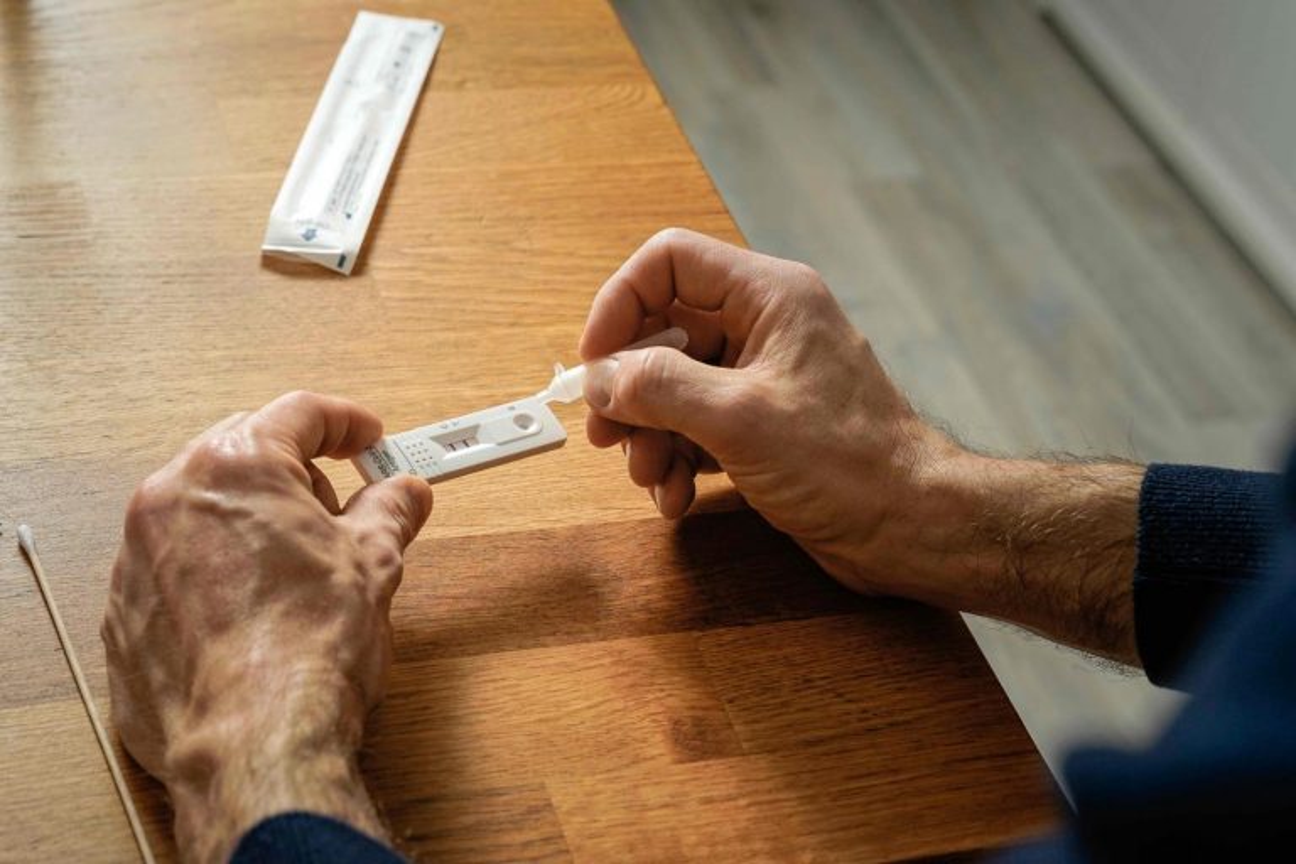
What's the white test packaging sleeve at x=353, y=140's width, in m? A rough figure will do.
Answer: about 0.03 m
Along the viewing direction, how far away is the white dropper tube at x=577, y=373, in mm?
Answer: about 794 mm
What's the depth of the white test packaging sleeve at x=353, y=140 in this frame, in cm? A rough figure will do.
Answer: about 88 cm
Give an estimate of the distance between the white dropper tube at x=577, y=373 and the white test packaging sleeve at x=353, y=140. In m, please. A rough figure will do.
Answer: about 0.15 m
